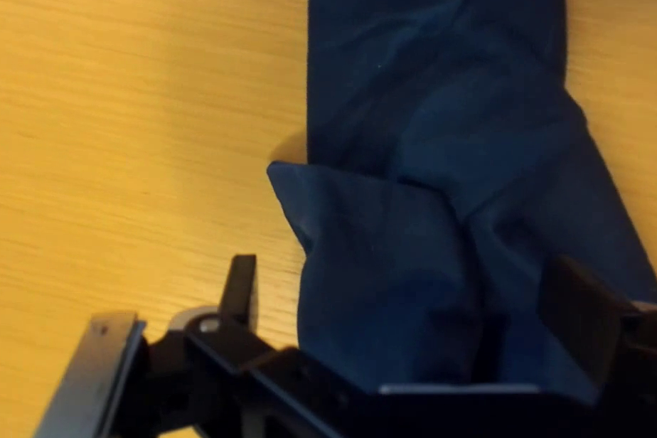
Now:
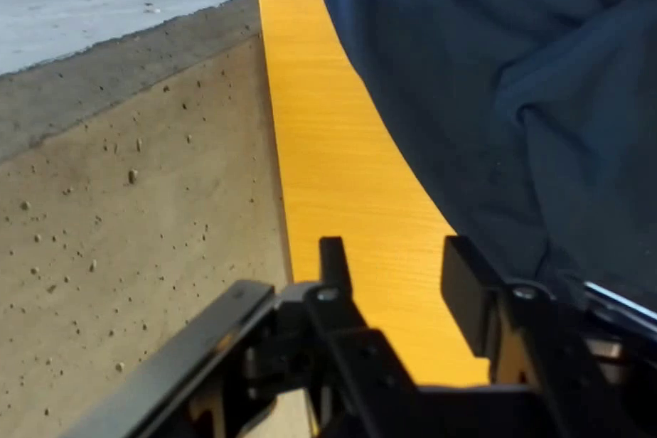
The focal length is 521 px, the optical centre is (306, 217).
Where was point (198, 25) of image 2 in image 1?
out of view
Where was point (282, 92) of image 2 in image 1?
out of view
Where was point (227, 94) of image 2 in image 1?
out of view
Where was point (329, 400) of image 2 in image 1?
on the gripper
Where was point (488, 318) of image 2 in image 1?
on the gripper
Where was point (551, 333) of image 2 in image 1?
on the gripper
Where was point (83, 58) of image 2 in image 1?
out of view
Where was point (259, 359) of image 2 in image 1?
on the gripper
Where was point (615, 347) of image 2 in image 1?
on the gripper
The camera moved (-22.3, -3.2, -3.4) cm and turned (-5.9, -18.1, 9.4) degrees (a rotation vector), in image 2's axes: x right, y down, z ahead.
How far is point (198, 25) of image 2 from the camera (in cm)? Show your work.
Match in image 1: out of view, so can't triangulate
Estimated depth: about 31.2 cm
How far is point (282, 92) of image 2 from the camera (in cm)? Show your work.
Match in image 1: out of view, so can't triangulate
Estimated depth: about 38.6 cm
